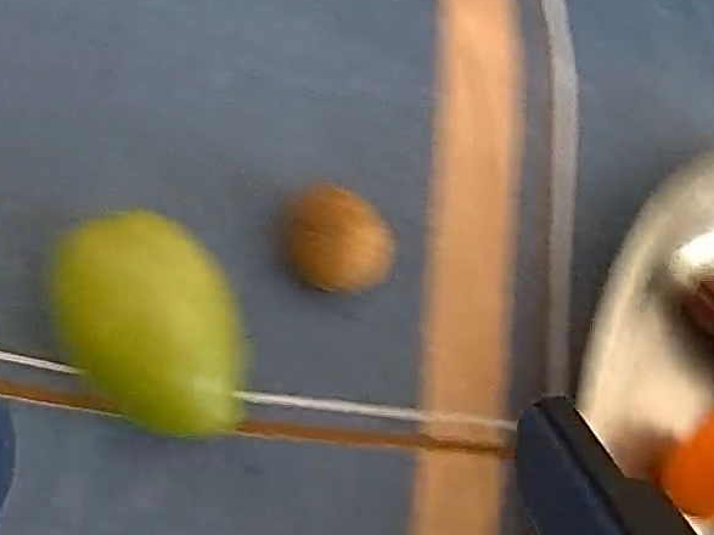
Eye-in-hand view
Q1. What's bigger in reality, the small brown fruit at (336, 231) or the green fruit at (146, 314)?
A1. The green fruit.

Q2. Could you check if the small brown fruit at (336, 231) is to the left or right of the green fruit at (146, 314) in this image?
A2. Right.

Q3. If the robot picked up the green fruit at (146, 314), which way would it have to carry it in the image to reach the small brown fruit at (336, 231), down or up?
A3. Up.

